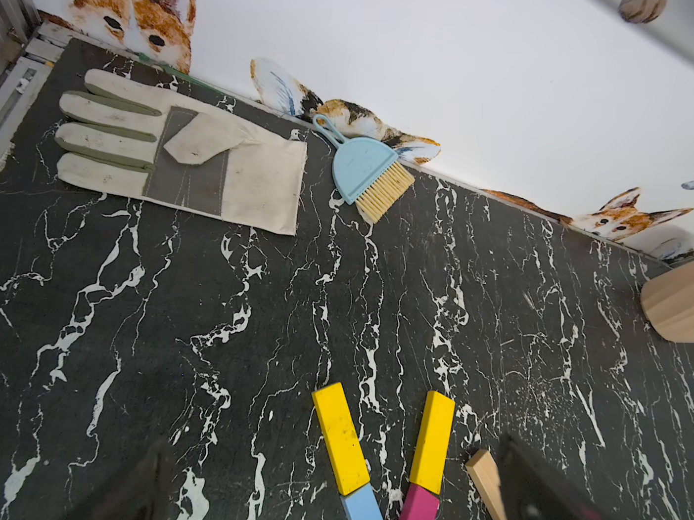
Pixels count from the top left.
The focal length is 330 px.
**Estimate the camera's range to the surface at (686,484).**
49.3 centimetres

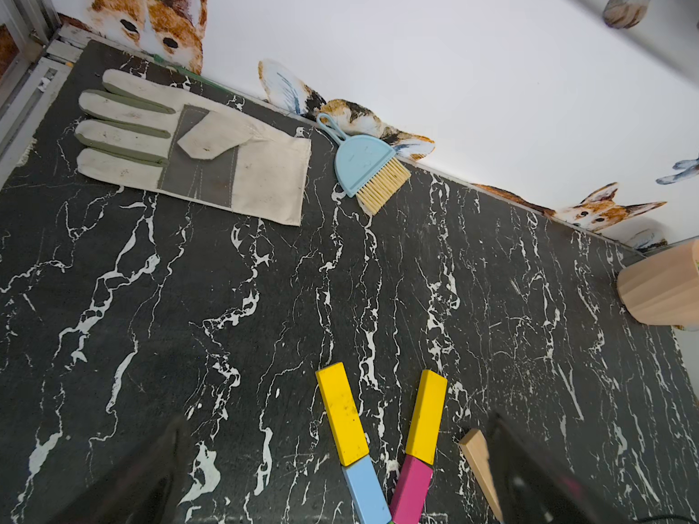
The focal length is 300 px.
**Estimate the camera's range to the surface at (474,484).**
36.7 centimetres

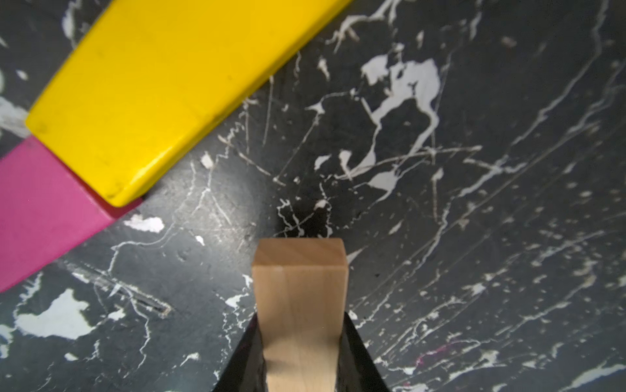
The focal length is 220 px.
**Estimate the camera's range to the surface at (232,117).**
7.1 centimetres

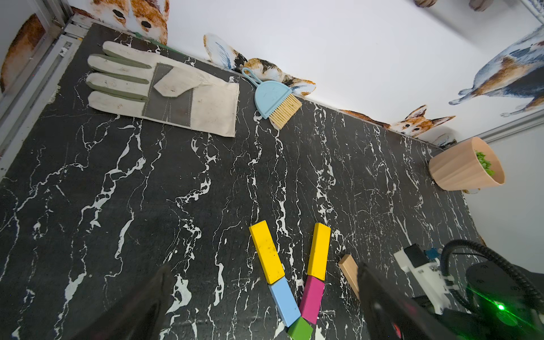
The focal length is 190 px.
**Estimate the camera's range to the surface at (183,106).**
35.7 centimetres

